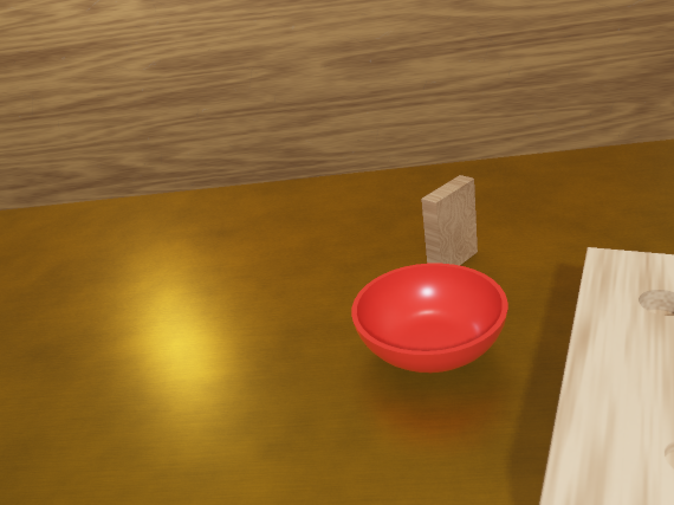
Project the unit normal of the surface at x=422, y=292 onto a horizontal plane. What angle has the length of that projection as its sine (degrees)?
54°
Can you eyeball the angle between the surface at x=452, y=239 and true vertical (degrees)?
0°
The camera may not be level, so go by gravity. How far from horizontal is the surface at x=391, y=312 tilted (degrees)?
45°
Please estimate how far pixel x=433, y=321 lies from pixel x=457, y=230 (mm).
75mm
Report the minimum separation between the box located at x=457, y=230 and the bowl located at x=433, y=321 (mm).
27mm
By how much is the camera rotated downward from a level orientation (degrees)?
30°
